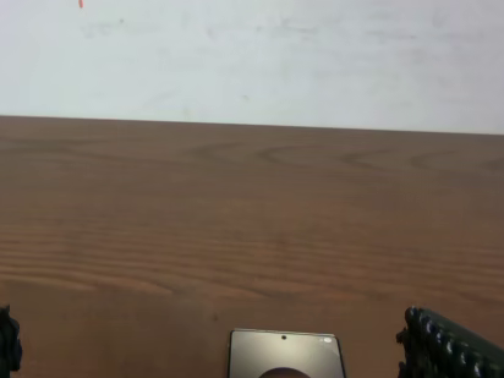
Aligning the TCP with the phone at x=286, y=372 requires a shift to the right.
The phone at x=286, y=372 sits 26 centimeters from the camera.
